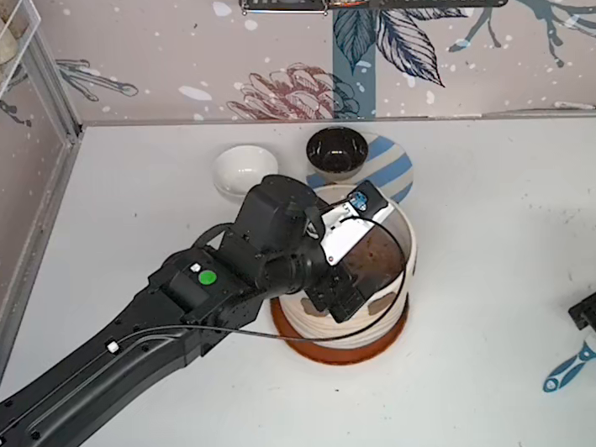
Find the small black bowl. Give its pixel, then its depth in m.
(336, 150), 1.137 m
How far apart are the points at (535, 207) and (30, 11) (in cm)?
89.9
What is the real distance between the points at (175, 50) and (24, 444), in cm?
85.0
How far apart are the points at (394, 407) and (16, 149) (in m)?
0.792
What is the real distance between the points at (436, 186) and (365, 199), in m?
0.525
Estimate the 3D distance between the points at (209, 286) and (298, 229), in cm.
9.8
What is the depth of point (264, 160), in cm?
110.4
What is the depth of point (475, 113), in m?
1.281
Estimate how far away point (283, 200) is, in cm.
55.9
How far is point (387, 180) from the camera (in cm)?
114.3
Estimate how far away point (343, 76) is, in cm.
121.8
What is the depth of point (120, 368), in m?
0.468
